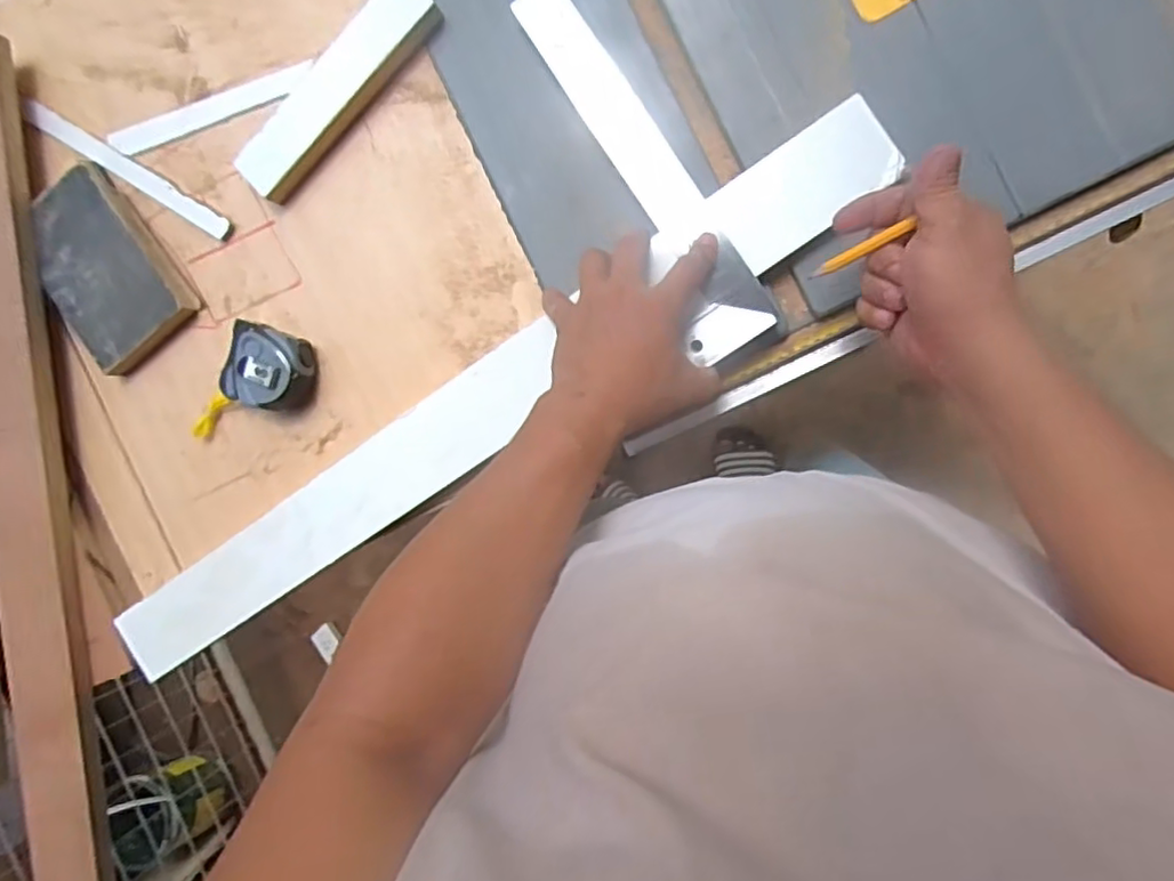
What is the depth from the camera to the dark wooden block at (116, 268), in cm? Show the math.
Opposite edges: (42, 192), (157, 348)
Physical size parallel to the image plane ≈ 16.2 cm
Apparent size = √((157 - 42)² + (348 - 192)²) = 194 px
Focal length ≈ 700 px
Depth = focal length · physical size / apparent size = 700 · 16.2 / 194 = 58.5 cm
